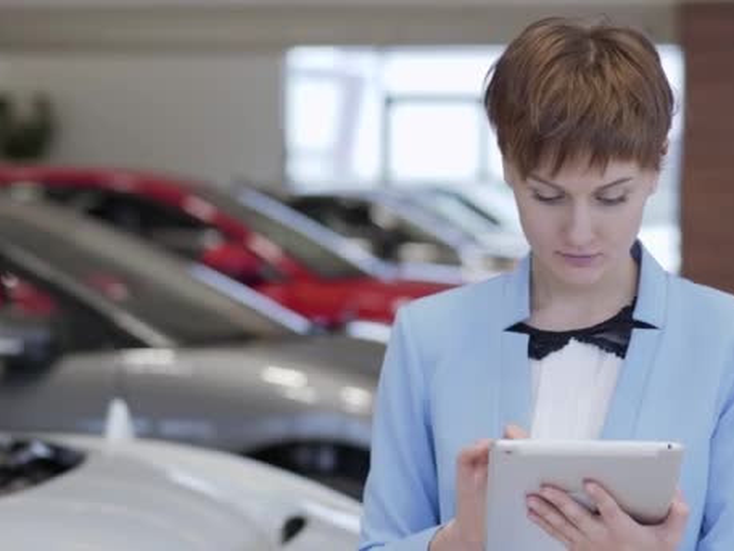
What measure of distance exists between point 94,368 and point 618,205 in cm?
496

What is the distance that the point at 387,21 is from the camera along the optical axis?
557 inches

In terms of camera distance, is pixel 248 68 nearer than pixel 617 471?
No

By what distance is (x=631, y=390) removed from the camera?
289cm

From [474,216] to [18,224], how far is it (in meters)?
13.5

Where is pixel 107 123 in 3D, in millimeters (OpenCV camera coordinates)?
(-2974, -1740, 30611)

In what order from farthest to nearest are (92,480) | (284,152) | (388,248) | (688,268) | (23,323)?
1. (284,152)
2. (388,248)
3. (688,268)
4. (23,323)
5. (92,480)

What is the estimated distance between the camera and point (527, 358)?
2958mm

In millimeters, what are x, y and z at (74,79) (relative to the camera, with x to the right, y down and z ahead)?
(-3381, -2263, 30961)

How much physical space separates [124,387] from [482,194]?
16.3 metres

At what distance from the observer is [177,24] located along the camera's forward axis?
1464cm

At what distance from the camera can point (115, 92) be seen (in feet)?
100

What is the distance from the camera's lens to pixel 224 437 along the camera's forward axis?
24.8ft

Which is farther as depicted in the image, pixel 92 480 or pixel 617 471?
pixel 92 480

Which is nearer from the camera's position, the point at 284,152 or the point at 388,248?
the point at 388,248

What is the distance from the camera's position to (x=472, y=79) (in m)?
30.9

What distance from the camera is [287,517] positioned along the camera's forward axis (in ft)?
16.3

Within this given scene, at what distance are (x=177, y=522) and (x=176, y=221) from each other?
25.8ft

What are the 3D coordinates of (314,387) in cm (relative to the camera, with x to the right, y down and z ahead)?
(-15, 32, 755)

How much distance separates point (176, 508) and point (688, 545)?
1978 mm

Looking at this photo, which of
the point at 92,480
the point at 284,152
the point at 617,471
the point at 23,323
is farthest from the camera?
the point at 284,152

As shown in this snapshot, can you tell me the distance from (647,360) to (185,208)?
31.3ft

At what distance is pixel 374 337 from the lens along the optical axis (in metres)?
8.62
